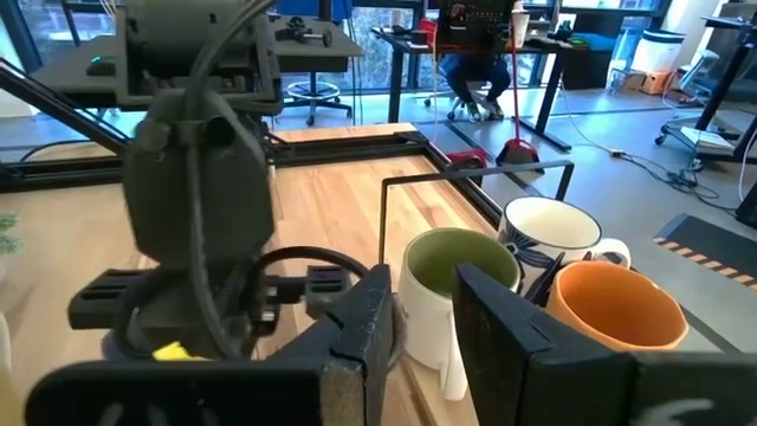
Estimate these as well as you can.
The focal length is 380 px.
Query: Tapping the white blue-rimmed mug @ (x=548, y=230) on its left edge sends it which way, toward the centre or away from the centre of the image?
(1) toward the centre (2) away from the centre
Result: (2)
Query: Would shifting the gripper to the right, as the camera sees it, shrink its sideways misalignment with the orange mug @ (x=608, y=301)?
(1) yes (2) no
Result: (1)
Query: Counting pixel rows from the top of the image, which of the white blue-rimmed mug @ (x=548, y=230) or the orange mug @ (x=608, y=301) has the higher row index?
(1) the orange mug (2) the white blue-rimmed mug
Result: (1)
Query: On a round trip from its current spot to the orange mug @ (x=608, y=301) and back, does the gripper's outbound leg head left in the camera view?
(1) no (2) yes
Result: (1)
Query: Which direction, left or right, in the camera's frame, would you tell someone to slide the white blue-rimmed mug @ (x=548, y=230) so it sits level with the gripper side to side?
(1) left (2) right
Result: (1)
